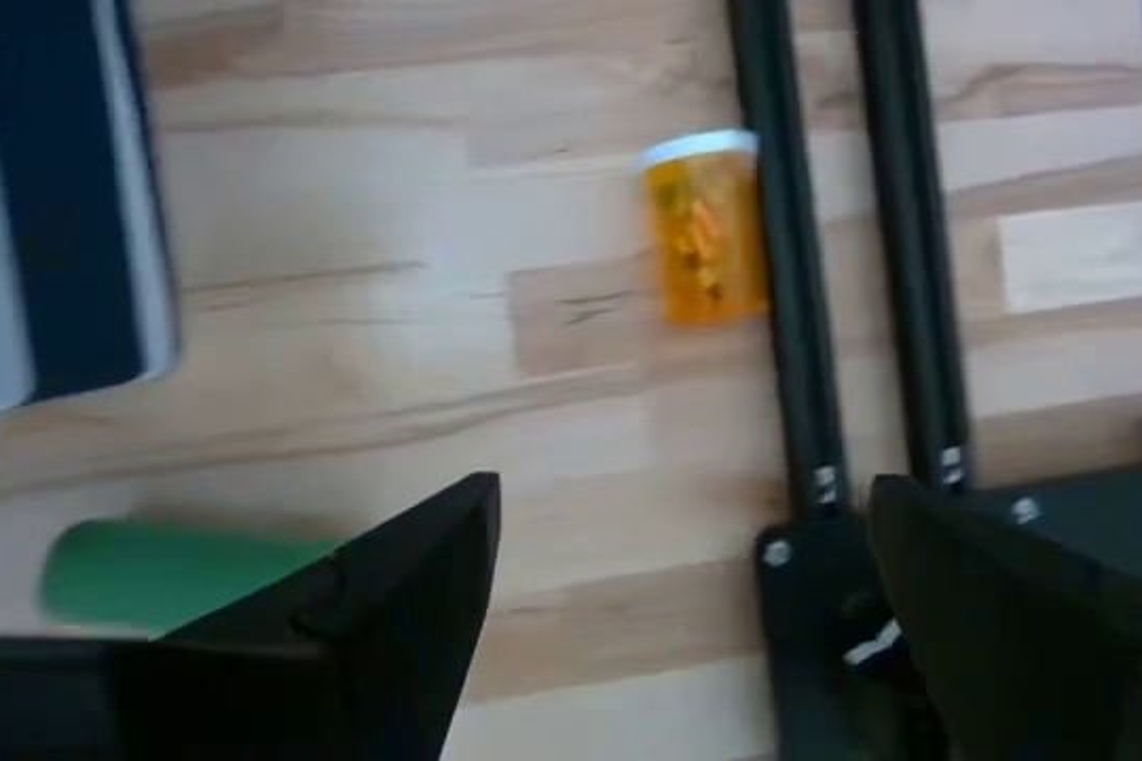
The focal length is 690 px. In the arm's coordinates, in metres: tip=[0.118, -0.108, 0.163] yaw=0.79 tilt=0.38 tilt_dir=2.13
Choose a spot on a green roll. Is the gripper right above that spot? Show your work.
Green roll: at (144, 573)
Spot straight below the gripper: (606, 430)
Gap right in the image: about -0.167 m
Gap up in the image: about -0.049 m
Image right, in the arm's axes = (cos(yaw), sin(yaw)) = (cos(0.79), sin(0.79)) = (0.704, 0.710)
Image up, in the arm's axes = (-sin(yaw), cos(yaw)) = (-0.710, 0.704)
Move = gap right * image right + gap up * image up = -0.167 * (0.704, 0.710) + (-0.049) * (-0.710, 0.704) = (-0.083, -0.153) m
Target = tip + move = (0.118, -0.108) + (-0.083, -0.153) = (0.035, -0.261) m
Length of the move = sqrt((-0.083)^2 + (-0.153)^2) = 0.174 m
Lined up (within 0.02 m)? 0.174 >= 0.02, so no
